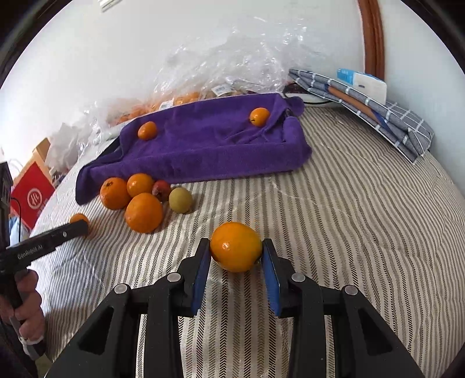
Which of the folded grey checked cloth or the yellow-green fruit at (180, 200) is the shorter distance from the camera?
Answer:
The yellow-green fruit.
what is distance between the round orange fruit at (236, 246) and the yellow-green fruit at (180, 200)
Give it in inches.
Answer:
approx 3.4 in
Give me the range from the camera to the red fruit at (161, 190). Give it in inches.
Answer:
That's 7.1 in.
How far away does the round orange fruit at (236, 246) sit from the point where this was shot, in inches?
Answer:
4.0 in or so.
